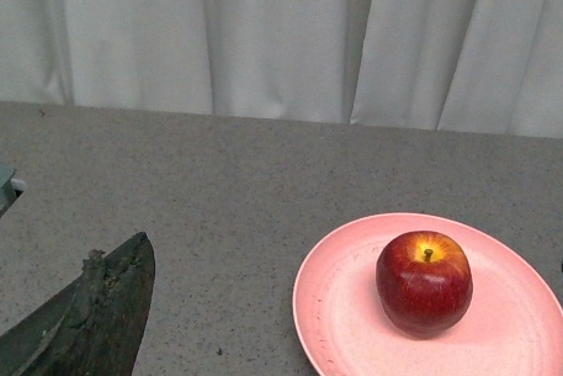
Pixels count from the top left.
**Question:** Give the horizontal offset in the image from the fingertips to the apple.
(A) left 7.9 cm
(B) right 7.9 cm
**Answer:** B

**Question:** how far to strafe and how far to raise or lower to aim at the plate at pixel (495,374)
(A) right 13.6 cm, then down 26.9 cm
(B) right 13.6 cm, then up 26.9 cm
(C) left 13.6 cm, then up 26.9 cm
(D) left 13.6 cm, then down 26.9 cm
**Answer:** A

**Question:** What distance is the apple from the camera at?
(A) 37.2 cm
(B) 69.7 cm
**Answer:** A

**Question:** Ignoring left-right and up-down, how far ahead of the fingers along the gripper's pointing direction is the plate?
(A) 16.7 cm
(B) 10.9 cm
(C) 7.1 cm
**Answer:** A

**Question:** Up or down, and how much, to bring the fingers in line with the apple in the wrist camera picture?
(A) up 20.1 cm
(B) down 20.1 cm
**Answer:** B

